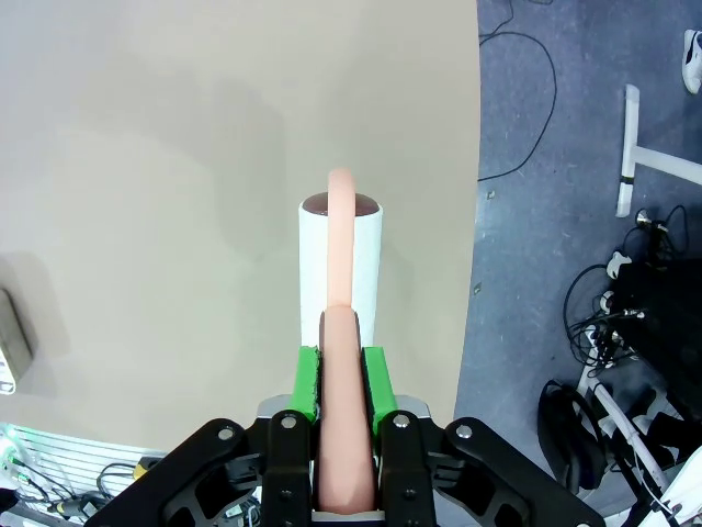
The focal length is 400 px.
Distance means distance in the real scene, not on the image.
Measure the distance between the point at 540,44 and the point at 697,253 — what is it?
4.331 feet

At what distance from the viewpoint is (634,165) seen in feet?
4.204

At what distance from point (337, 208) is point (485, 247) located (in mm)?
1337

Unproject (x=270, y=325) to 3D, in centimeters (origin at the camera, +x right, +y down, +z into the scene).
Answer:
(-7.7, 5.4, 36.9)

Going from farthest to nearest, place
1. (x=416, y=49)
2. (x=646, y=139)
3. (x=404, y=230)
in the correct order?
(x=646, y=139) → (x=404, y=230) → (x=416, y=49)

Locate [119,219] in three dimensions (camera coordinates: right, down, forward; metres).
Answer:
(-0.214, -0.046, 0.321)

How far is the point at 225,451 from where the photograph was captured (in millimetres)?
95

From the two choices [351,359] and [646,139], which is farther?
[646,139]

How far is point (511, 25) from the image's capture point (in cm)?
111.5

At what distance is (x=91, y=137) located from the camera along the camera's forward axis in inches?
11.46

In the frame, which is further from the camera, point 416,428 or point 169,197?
point 169,197

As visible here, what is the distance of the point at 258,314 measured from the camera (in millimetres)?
364

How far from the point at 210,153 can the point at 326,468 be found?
0.906 feet

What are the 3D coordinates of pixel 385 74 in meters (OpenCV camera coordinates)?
(0.026, -0.154, 0.290)

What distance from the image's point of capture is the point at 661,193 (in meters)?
1.347

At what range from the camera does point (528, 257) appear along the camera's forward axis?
144.0cm

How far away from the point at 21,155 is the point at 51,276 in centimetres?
13.2

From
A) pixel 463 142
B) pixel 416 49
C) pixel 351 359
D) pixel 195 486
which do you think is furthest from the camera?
pixel 463 142

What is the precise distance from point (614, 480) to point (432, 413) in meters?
2.703

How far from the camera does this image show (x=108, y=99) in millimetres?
280

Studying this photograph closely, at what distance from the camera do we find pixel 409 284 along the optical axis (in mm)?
360

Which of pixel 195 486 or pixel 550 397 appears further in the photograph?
pixel 550 397

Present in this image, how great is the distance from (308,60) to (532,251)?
1.365 m
